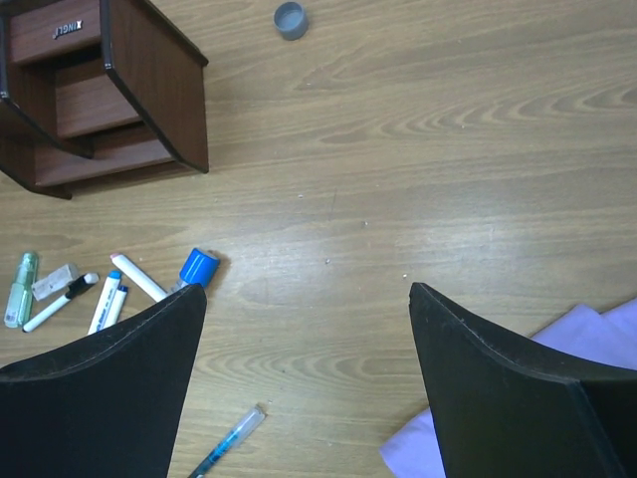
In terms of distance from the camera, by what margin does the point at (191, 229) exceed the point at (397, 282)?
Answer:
59 millimeters
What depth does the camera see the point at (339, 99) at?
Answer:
379 millimeters
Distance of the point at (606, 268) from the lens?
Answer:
304 millimeters
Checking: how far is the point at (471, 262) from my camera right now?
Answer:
331 millimeters
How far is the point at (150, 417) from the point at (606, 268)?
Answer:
338 millimeters
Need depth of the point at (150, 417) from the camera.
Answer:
102 millimeters
